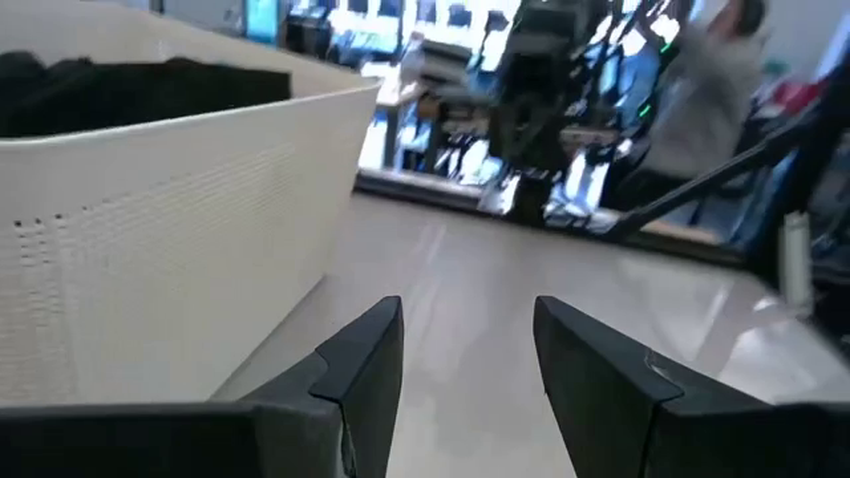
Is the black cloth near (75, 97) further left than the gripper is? Yep
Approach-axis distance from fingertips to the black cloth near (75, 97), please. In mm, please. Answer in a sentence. The black cloth near (75, 97) lies ahead of the gripper tips, along the gripper axis, by 258mm.
